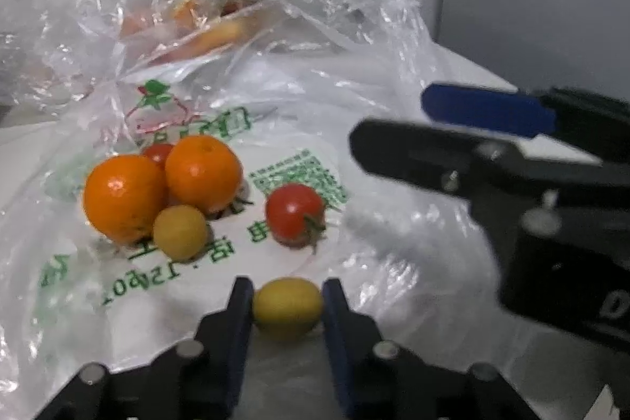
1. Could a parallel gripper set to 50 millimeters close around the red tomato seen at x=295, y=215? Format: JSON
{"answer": true}
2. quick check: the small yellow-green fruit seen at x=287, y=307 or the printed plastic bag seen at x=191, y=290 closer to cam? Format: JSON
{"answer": "small yellow-green fruit"}
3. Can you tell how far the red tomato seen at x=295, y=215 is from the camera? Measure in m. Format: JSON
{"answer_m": 0.141}
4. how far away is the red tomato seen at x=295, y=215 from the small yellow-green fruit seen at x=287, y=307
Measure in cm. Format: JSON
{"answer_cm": 4.6}
